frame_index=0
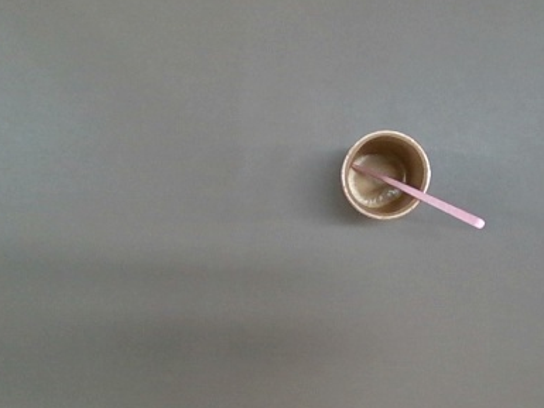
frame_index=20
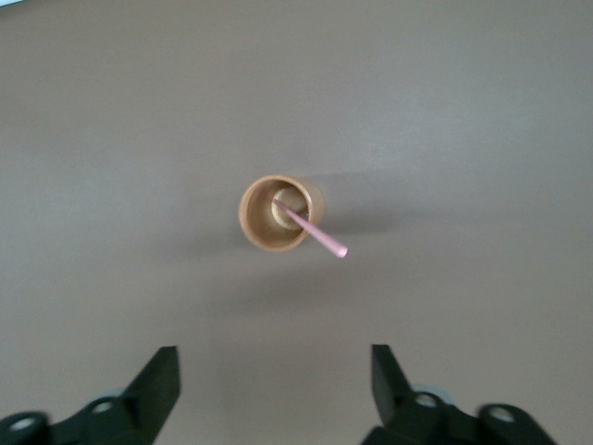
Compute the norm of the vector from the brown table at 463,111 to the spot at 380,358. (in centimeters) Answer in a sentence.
That's roughly 41.5 centimetres.
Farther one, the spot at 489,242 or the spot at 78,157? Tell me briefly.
The spot at 78,157, I'd say.
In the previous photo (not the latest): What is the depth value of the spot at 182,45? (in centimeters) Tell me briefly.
About 63.7 centimetres from the camera.
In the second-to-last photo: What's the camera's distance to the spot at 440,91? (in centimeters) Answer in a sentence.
I'd say 60.1 centimetres.
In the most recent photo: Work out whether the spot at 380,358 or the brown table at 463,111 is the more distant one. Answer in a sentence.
The brown table at 463,111 sits farther back.
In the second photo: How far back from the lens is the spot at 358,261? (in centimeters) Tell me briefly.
Approximately 50.0 centimetres.
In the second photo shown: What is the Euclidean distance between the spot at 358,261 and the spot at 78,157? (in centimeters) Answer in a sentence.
That's roughly 45.5 centimetres.
